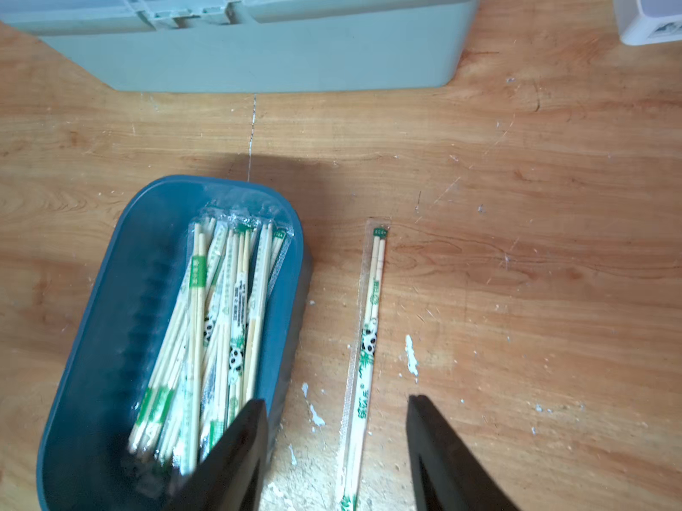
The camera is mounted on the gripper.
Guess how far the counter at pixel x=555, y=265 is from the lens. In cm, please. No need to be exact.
Somewhere near 22 centimeters.

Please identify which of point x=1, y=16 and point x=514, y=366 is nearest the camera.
The nearer one is point x=514, y=366.

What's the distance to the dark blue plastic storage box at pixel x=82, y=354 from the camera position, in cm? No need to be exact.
Approximately 22 centimeters.

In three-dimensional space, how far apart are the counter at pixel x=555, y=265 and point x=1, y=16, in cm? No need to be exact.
Looks like 52 centimeters.

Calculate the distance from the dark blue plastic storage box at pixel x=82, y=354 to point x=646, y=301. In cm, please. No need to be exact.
approx 42 centimeters

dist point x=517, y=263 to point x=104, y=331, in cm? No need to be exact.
Around 34 centimeters.

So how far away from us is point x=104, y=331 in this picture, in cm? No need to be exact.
I'd estimate 24 centimeters.

